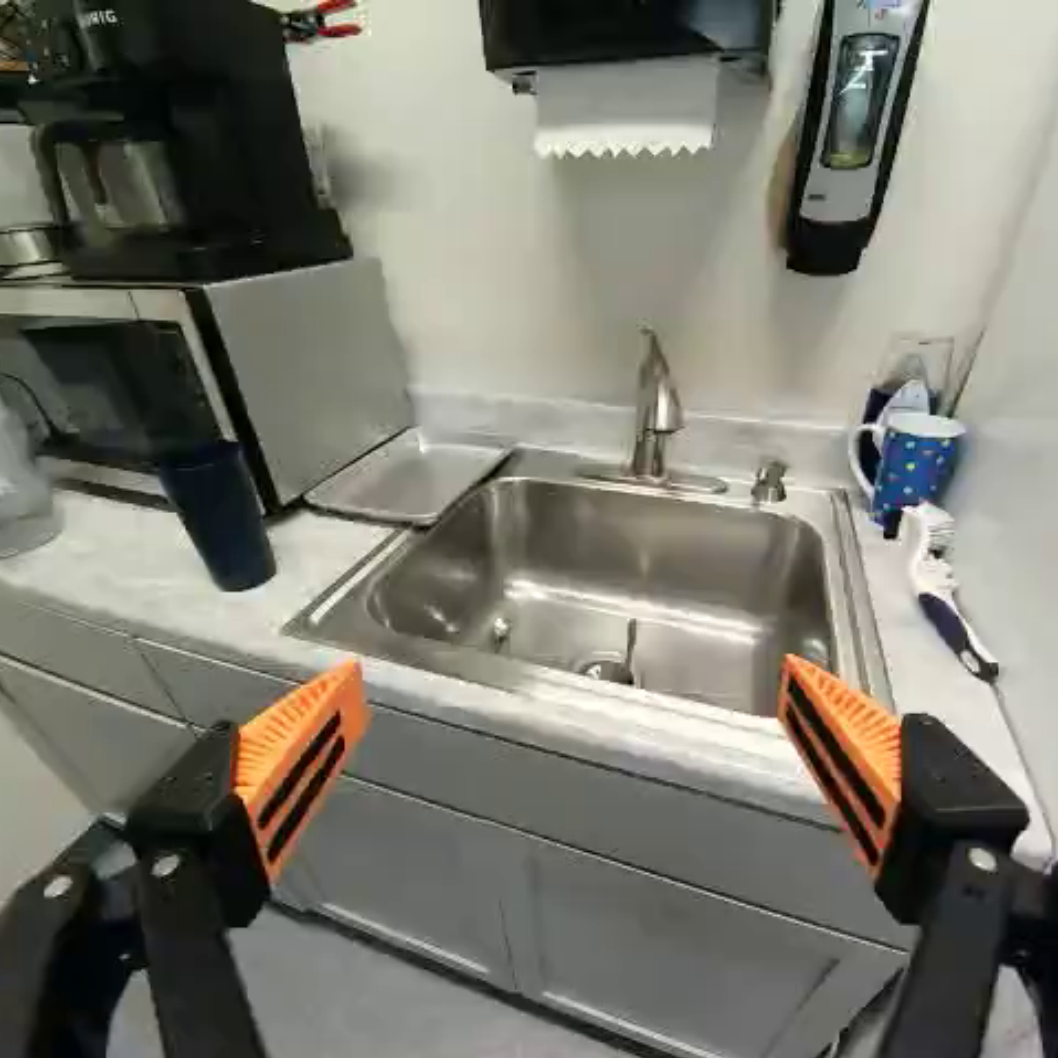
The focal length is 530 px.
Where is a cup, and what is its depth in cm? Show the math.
Pixel: (217, 520)
Endpoints: (192, 442), (247, 587)
Size in pixels = √((247 − 192)² + (587 − 442)²) = 155 px
Real size ≈ 17.9 cm
Distance = focal length × real size / size in pixels = 530 × 17.9 / 155 = 61.2 cm
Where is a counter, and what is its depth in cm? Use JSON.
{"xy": [118, 570], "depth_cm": 68.2}
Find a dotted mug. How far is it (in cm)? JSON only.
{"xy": [917, 462], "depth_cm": 67.2}
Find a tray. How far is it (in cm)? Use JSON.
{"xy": [407, 475], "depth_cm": 90.8}
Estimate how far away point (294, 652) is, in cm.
55.9
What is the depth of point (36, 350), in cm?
73.1
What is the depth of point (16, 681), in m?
0.865
